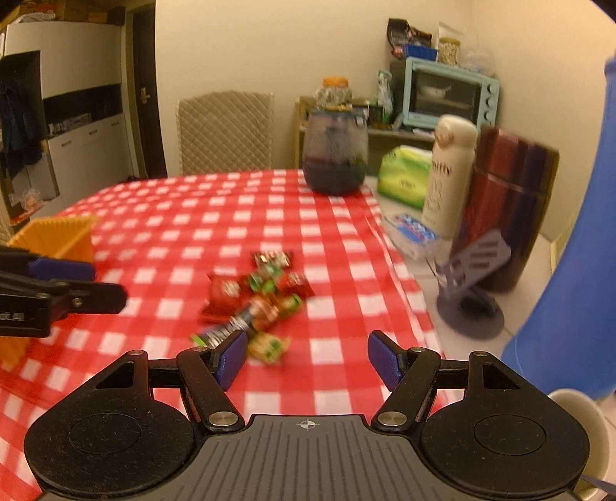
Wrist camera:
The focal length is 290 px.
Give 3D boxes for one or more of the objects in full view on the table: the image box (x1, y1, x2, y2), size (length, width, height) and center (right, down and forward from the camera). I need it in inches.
wrapped candy: [248, 332, 290, 365], [1.3, 0.9, 0.6], [-1.4, 3.4, 9.3] in
wrapped candy: [276, 272, 315, 300], [1.5, 1.1, 0.6], [-0.5, 1.5, 12.1] in

